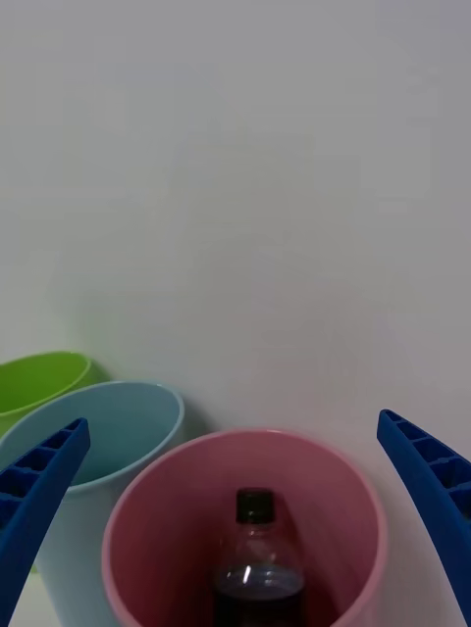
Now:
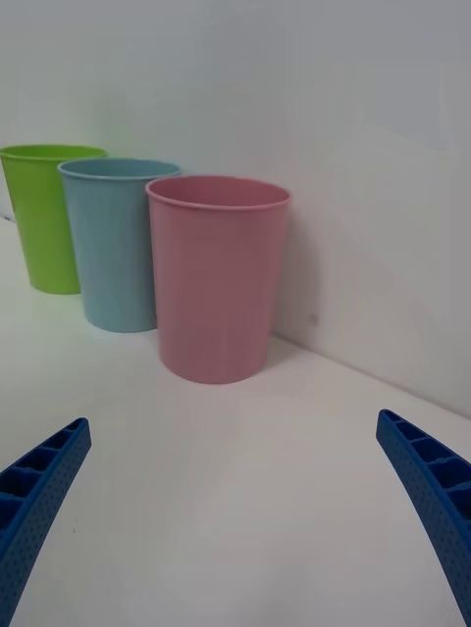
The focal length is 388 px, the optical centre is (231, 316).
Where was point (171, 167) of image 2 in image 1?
[168, 395]
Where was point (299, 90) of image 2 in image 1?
[349, 300]
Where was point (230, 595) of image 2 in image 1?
out of view
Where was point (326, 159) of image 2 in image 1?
[419, 407]
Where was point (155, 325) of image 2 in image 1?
out of view
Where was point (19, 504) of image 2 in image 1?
on the gripper
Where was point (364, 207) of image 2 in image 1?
out of view
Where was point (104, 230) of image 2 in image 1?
[67, 550]
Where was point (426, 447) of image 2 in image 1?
on the gripper
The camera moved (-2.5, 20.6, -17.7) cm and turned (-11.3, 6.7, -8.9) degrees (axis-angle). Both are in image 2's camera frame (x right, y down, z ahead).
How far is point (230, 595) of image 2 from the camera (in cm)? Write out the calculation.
Same point in image 1: out of view, so can't triangulate
Estimated depth ≈ 27.5 cm
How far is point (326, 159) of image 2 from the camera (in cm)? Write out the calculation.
Same point in image 1: (419, 407)
Lens distortion: small
With the camera's turn undone = (419, 407) rotated by (11.3, -6.7, 8.9) degrees = (352, 349)
Parallax in y = 349 - 159 = 190 px
Pixels from centre = 349 - 316 = 33 px
Depth = (focal length · move down - pixels from centre · move ahead) / parallax = (388 · 20.6 - 33 · (-17.7)) / 190 = (7992.8 - (-584.1)) / 190 = 8576.9 / 190 = 45.1 cm
